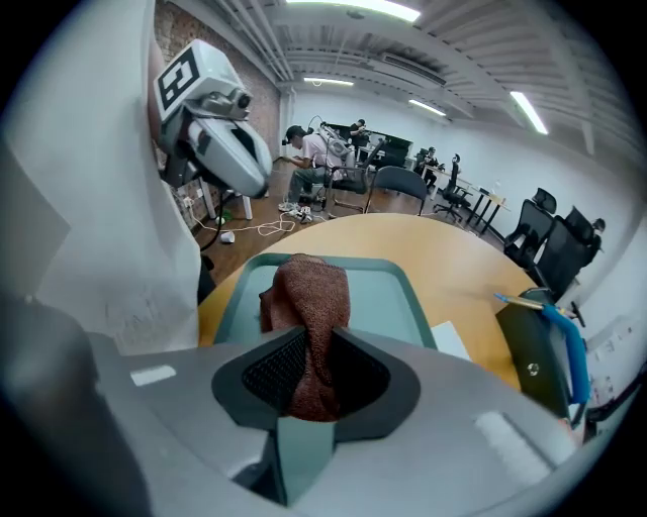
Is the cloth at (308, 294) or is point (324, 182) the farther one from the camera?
I think point (324, 182).
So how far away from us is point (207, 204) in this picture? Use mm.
Its depth is about 1510 mm.
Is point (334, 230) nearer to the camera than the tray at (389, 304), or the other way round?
The tray at (389, 304).
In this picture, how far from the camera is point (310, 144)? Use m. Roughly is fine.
Close to 1.38 m.
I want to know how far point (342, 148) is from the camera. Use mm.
Approximately 1389 mm.
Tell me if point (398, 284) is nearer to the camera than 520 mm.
yes
